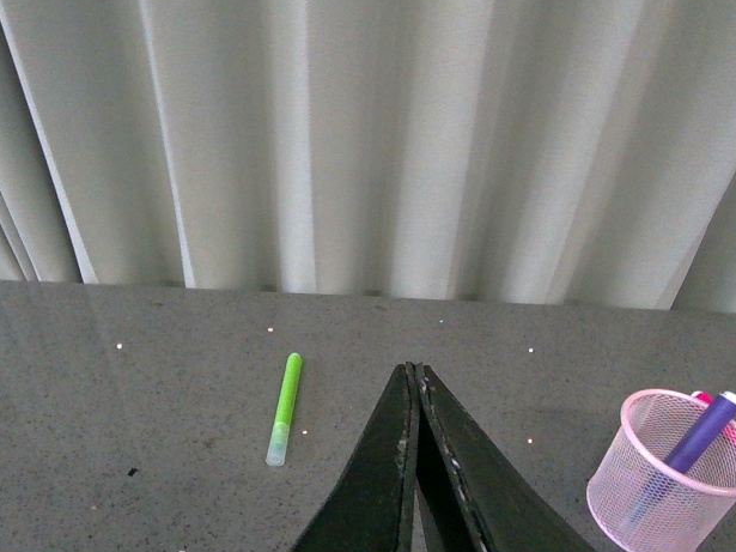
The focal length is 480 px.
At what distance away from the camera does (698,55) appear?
0.515m

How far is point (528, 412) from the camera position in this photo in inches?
18.75

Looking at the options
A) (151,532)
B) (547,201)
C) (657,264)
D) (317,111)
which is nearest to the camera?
(151,532)

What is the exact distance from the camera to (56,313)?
0.567 m

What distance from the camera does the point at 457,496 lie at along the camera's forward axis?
6.5 centimetres

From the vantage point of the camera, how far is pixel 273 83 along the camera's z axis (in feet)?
1.689

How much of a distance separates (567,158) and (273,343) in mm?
394

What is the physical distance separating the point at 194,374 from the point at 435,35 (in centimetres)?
42.4

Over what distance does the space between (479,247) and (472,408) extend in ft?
0.818

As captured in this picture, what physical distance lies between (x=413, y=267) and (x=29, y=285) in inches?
19.72

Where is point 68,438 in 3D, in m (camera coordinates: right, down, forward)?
(-0.265, 0.144, 0.414)

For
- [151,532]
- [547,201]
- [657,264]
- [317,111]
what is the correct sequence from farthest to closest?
1. [657,264]
2. [547,201]
3. [317,111]
4. [151,532]

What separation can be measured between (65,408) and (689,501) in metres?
0.517

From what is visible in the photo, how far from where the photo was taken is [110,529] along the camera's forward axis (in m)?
0.346

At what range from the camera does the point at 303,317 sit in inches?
23.24

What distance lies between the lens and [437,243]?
60.0 centimetres

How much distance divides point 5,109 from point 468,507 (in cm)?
63.2

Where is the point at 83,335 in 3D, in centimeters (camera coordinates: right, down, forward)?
(-32.4, 6.8, 53.5)

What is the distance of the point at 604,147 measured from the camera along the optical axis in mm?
546

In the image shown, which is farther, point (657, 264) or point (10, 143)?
point (657, 264)

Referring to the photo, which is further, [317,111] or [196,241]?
[196,241]

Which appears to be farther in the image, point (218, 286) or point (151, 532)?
point (218, 286)

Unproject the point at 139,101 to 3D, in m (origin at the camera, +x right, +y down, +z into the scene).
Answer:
(-0.255, -0.195, 0.529)
